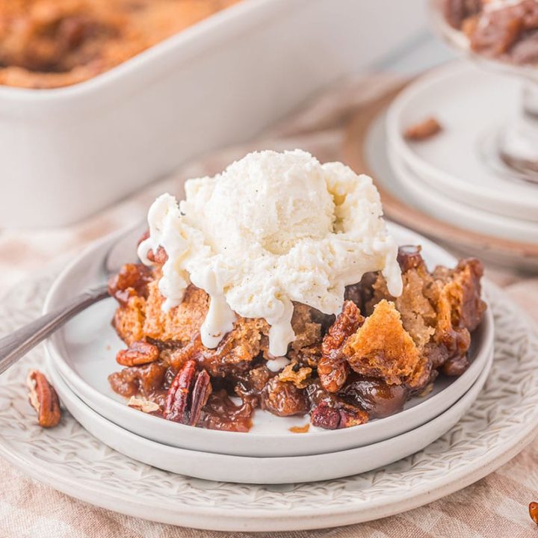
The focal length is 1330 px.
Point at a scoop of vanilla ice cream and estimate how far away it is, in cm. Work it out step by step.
Position in the image: (270, 240)
Edge pixels: (140, 258), (385, 226)
Span in pixels = √((385 − 140)² + (258 − 226)²) = 247 px
True span ≈ 9.0 cm
Distance = focal length × true span ÷ span in pixels = 1330 × 9.0 ÷ 247 = 48.5 cm
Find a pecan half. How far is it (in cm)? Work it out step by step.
Position in the image: (335, 347)
Edge pixels: (326, 390), (351, 301)
Span in pixels = √((351 − 326)² + (390 − 301)²) = 92 px
True span ≈ 3.2 cm
Distance = focal length × true span ÷ span in pixels = 1330 × 3.2 ÷ 92 = 46.3 cm
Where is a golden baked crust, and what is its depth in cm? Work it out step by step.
Position in the image: (385, 348)
Edge pixels: (365, 320), (412, 386)
Span in pixels = √((412 − 365)² + (386 − 320)²) = 81 px
True span ≈ 2.8 cm
Distance = focal length × true span ÷ span in pixels = 1330 × 2.8 ÷ 81 = 46.0 cm
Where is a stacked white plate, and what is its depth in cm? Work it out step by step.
Position in the image: (269, 430)
Edge pixels: (48, 370), (448, 427)
Span in pixels = √((448 − 48)² + (427 − 370)²) = 404 px
True span ≈ 14.1 cm
Distance = focal length × true span ÷ span in pixels = 1330 × 14.1 ÷ 404 = 46.4 cm
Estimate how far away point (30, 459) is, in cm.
46.0
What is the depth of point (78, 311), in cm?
52.0
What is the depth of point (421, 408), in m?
0.464
